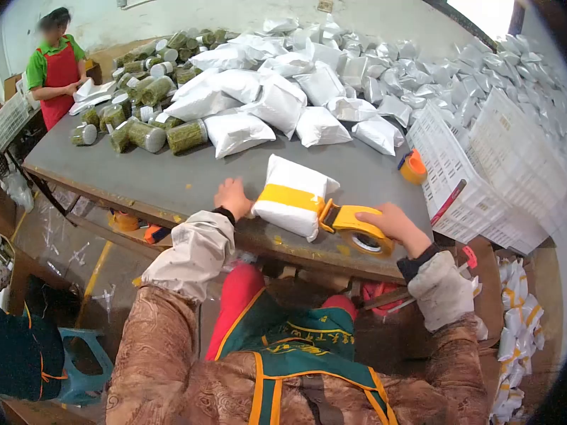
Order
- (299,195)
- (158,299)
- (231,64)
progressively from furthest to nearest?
(231,64), (299,195), (158,299)

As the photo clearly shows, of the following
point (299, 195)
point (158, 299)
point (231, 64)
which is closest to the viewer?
point (158, 299)

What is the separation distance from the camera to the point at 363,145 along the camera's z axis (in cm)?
79.1

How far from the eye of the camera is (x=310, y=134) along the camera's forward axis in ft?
2.202

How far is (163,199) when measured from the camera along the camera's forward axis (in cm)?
57.2

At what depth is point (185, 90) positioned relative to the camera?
63.0 centimetres

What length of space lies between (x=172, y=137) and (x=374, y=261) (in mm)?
687

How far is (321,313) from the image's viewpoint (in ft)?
2.096

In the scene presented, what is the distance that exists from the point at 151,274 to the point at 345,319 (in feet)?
1.924

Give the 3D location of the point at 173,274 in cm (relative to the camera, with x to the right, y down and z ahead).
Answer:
(-15.8, 9.0, 27.6)

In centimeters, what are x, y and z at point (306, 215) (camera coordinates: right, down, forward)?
(5.1, 0.7, 47.1)

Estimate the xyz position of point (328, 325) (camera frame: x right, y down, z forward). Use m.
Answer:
(0.143, 0.341, 0.588)

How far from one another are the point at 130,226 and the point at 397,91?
5.264 feet

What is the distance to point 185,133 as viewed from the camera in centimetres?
59.0

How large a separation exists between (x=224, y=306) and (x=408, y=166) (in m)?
0.805

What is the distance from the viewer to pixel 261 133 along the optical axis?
63.4 cm

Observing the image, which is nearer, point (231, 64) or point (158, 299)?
point (158, 299)

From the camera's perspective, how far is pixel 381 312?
3.482ft

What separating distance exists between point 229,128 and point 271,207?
30.1 centimetres

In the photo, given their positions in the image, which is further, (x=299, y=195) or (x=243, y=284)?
(x=243, y=284)

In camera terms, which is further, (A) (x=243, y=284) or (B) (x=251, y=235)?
(A) (x=243, y=284)

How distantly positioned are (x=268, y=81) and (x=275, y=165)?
0.314m

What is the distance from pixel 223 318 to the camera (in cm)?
53.6
